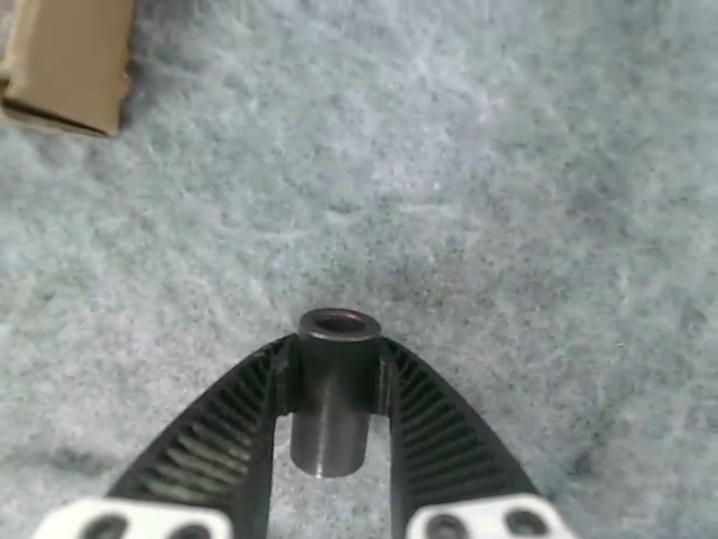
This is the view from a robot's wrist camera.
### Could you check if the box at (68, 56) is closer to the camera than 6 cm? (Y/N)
N

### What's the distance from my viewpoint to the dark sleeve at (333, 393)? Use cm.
11.1 cm.

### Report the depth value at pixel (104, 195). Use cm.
Around 12.4 cm.

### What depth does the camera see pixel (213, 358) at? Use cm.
It's 12.9 cm away.

